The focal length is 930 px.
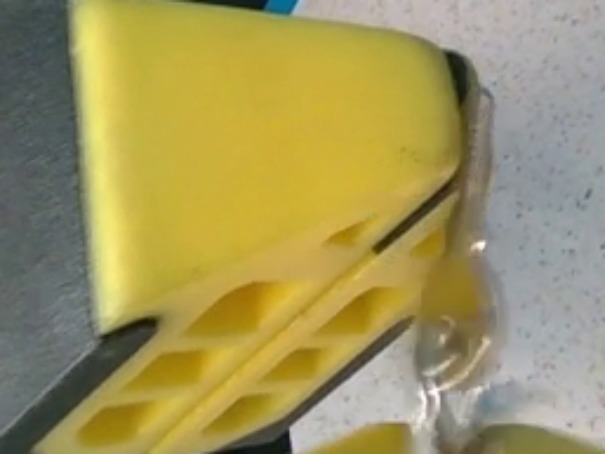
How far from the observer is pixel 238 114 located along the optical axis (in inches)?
3.50

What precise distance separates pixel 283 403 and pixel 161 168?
51 mm

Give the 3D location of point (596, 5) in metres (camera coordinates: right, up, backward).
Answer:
(0.149, 0.112, -0.446)

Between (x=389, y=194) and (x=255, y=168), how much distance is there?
0.042 ft

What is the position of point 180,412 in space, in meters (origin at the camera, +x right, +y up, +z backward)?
(-0.014, -0.021, -0.112)

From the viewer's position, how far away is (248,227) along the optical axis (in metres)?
0.09

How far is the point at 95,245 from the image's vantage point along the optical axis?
87 mm

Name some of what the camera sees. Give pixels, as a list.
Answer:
- key (457,306)

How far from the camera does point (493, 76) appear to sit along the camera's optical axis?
0.49 meters

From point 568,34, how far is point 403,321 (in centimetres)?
37.3

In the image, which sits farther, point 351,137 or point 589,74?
point 589,74

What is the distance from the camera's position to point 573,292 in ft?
1.27

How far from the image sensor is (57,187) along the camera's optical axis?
3.61 inches

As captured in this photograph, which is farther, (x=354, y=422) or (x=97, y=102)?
(x=354, y=422)

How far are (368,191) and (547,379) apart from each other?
31.8cm

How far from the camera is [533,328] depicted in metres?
0.40

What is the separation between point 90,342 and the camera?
87 mm
